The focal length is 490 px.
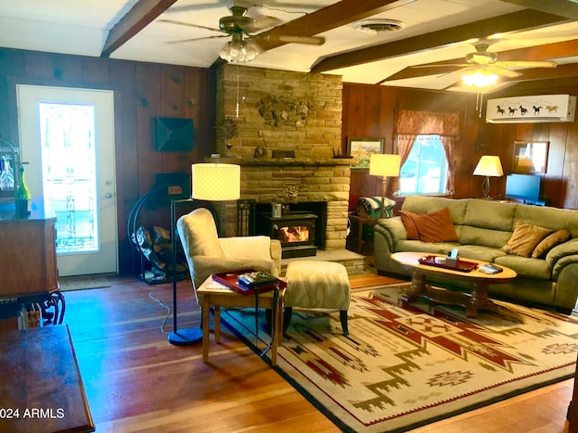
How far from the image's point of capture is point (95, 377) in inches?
123

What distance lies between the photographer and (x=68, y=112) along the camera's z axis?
5119 millimetres

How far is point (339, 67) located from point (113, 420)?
4261mm

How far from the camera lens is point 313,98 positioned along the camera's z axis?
603 cm

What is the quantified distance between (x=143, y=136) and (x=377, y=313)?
320 centimetres

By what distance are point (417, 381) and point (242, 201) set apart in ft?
9.97

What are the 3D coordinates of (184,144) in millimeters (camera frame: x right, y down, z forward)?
(-1212, -837, 5651)

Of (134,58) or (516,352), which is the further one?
(134,58)

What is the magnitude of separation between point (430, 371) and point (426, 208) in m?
3.13

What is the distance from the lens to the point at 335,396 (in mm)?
2981

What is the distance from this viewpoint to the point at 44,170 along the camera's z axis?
5064 mm

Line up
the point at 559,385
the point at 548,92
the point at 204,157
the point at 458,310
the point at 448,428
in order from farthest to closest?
the point at 548,92 > the point at 204,157 > the point at 458,310 > the point at 559,385 > the point at 448,428

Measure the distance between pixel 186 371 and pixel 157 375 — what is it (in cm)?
19

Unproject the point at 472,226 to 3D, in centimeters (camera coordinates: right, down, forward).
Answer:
(221, 12, 587)

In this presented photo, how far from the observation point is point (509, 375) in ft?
10.9

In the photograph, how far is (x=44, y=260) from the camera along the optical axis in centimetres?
304

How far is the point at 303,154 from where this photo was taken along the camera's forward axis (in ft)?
19.8

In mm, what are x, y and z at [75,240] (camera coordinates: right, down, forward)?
(-2339, 264, 5357)

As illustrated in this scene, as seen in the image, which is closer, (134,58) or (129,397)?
(129,397)

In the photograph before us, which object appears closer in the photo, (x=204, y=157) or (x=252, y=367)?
(x=252, y=367)

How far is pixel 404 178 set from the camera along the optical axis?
7427 mm

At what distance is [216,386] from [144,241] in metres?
2.59

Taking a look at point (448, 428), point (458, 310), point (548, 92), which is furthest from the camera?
point (548, 92)
